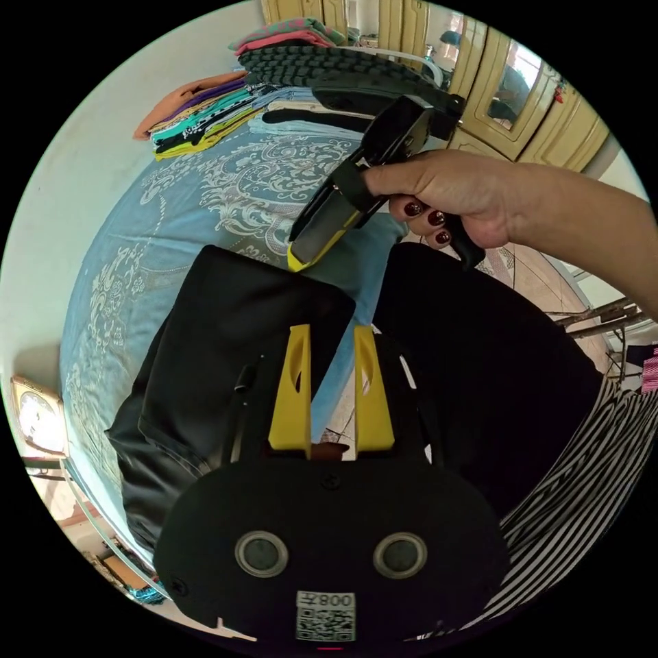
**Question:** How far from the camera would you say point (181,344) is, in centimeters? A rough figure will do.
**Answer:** About 22 cm

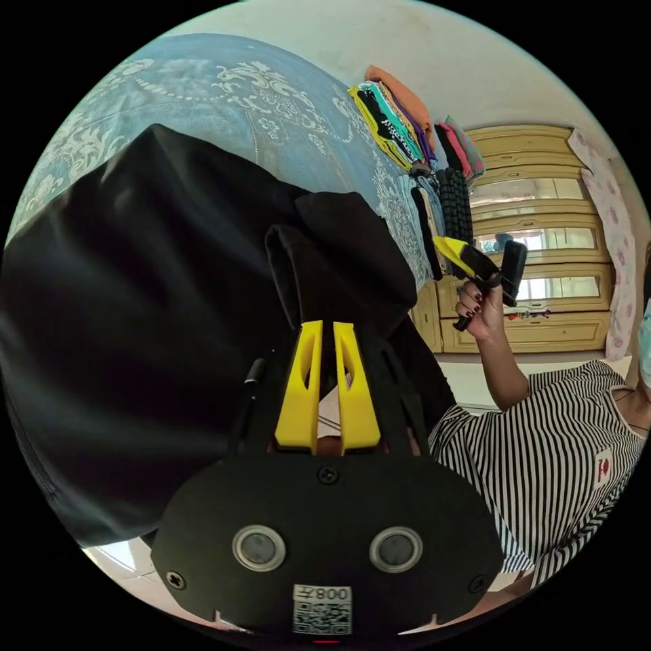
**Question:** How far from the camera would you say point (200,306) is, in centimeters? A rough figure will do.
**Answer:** About 14 cm

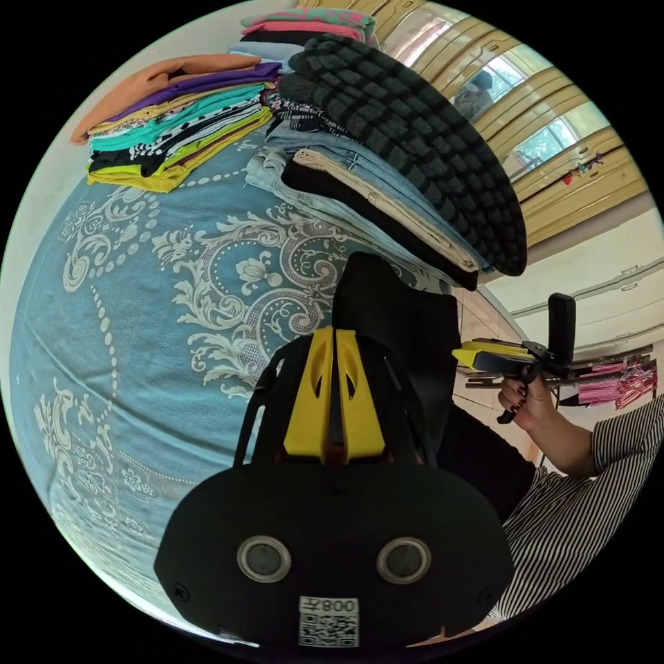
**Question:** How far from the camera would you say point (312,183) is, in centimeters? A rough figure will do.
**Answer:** About 22 cm

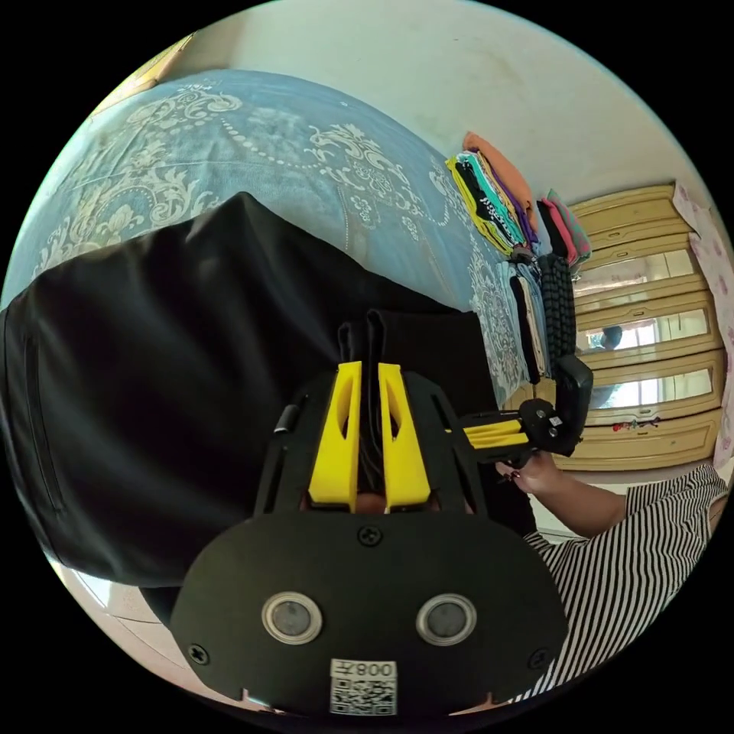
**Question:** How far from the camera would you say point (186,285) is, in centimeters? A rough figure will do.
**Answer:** About 13 cm

